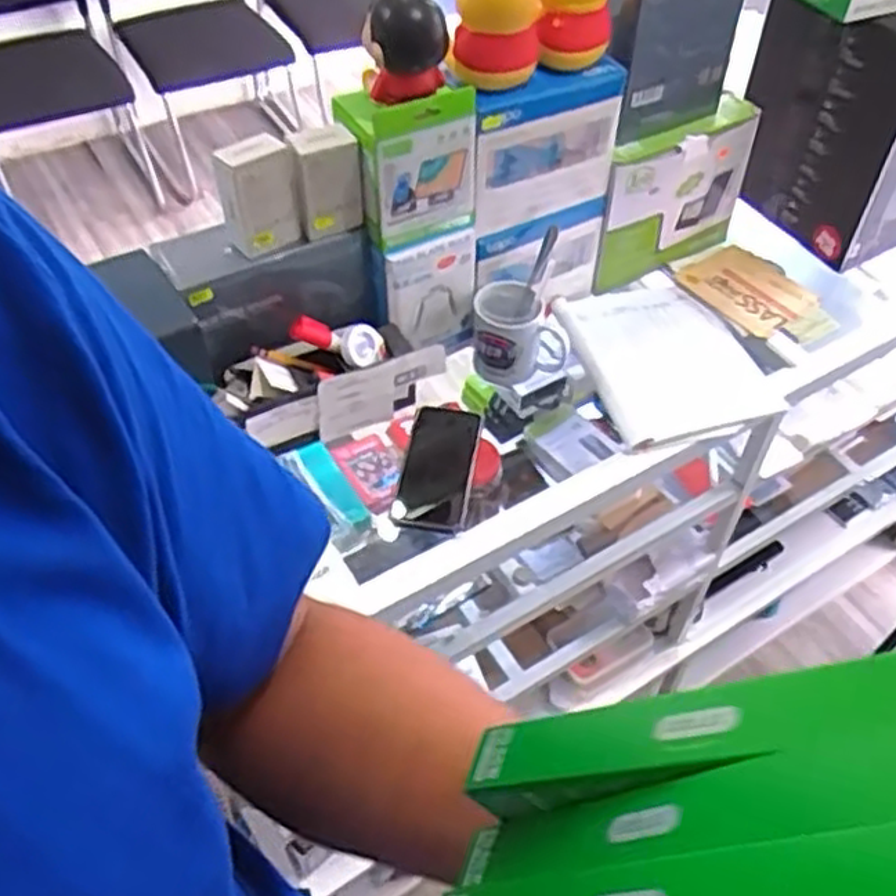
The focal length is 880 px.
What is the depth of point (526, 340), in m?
1.003
